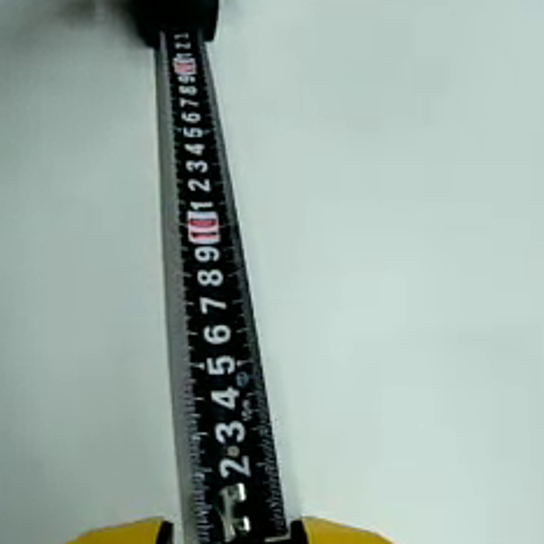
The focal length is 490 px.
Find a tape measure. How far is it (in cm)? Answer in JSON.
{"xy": [228, 459], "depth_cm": 13.1}
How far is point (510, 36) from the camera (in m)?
0.247
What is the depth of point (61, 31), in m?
0.257
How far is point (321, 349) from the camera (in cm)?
15.6
